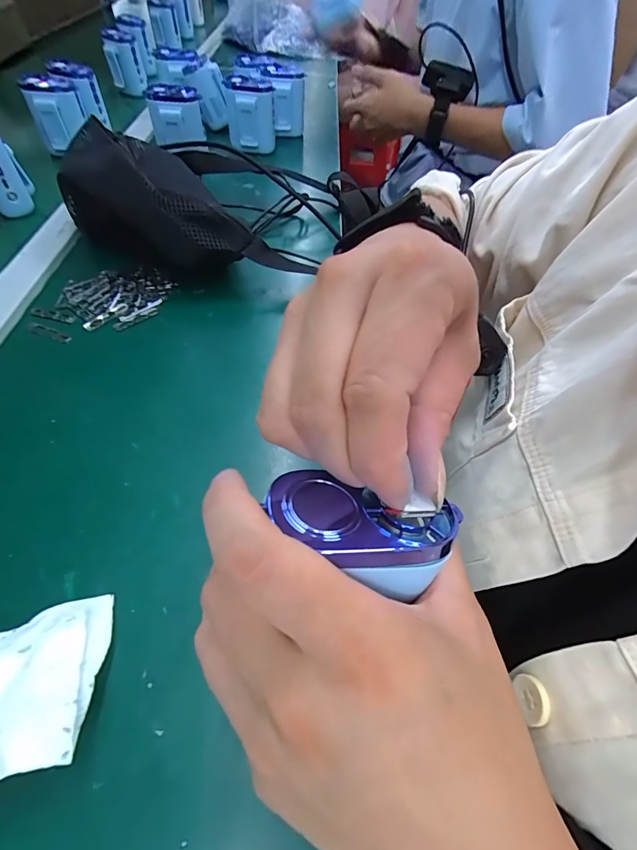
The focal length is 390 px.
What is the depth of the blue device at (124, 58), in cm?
73.1
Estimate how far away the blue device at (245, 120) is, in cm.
57.1
